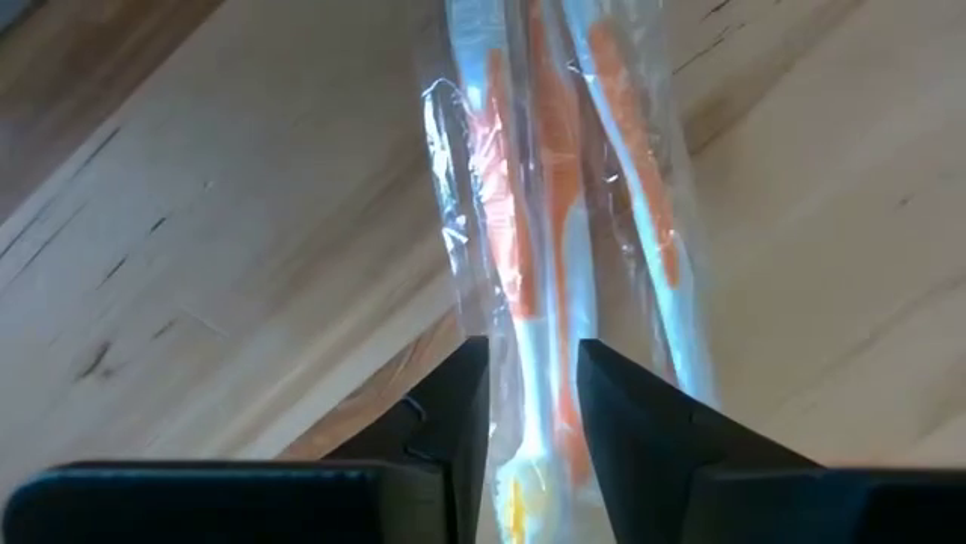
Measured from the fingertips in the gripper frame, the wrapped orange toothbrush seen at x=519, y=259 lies 0.1 inches left, 0.7 inches up and 0.6 inches forward.
